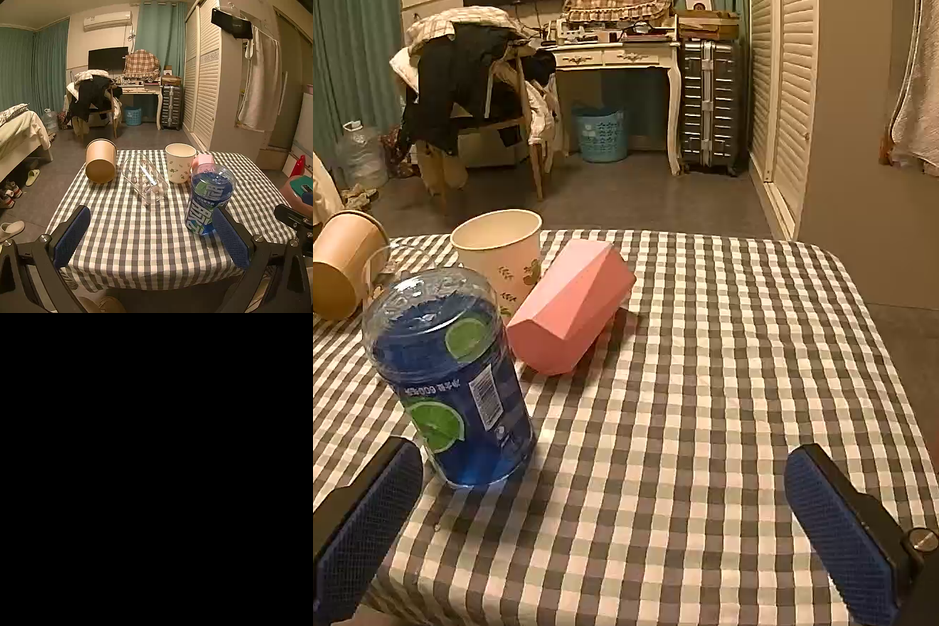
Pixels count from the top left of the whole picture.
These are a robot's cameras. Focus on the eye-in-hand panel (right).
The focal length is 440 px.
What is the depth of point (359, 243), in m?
0.382
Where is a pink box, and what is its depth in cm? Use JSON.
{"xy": [571, 306], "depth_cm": 29.2}
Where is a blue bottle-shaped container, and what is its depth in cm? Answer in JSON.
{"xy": [453, 381], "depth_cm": 19.1}
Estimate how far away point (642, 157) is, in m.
2.468
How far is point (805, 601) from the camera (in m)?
0.163
